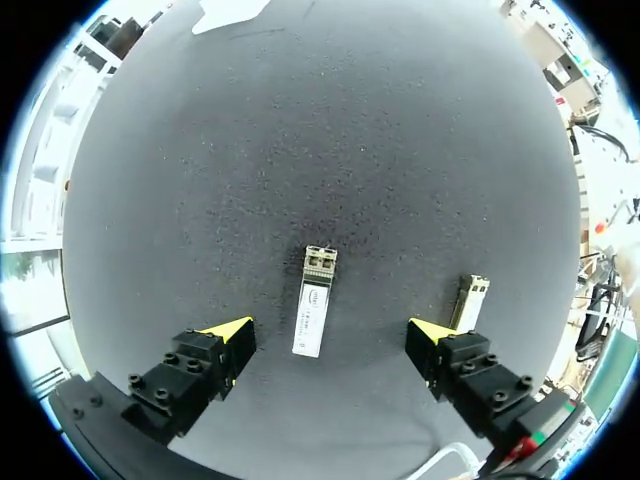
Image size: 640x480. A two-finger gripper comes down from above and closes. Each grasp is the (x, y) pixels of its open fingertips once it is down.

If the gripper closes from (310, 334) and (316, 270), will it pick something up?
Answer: No

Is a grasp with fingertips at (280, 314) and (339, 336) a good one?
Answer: Yes

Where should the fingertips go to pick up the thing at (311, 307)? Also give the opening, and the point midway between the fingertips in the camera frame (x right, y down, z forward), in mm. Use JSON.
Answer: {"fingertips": [[278, 296], [349, 309]], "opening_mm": 36, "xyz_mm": [-8, 29, 101]}

